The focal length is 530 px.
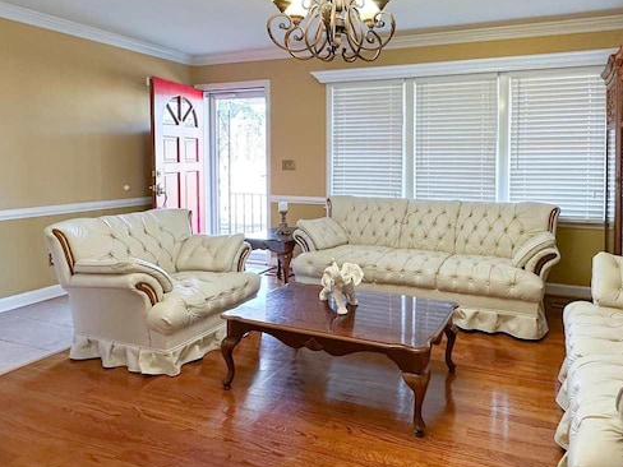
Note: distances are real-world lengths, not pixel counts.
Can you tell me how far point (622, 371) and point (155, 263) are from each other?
9.90 ft

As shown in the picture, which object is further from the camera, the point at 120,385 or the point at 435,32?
the point at 435,32

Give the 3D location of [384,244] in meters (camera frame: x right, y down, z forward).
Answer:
(0.69, 0.10, 4.92)

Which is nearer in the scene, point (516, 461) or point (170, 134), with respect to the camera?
point (516, 461)

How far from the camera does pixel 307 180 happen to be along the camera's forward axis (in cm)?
604

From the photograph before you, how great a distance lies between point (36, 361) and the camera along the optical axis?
11.3 feet

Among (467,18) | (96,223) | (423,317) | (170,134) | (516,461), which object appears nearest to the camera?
(516,461)

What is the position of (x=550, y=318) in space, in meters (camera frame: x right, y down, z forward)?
(2.02, 0.72, 4.39)

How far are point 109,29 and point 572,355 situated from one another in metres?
4.97

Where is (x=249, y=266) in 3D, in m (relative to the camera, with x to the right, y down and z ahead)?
(-0.75, 0.40, 6.45)

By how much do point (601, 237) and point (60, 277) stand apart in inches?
175

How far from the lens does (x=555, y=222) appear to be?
436cm

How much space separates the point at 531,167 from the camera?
16.3 ft

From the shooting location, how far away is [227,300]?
12.0ft

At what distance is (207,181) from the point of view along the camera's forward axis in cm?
698

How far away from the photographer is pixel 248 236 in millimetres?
4834

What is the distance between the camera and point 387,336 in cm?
260

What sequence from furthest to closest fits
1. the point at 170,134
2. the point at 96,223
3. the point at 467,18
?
the point at 170,134 → the point at 467,18 → the point at 96,223

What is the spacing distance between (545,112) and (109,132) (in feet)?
14.2

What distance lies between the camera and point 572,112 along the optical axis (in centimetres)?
473

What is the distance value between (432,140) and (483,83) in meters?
0.72

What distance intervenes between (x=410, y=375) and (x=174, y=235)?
2412mm

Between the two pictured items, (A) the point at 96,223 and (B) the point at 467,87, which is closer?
(A) the point at 96,223
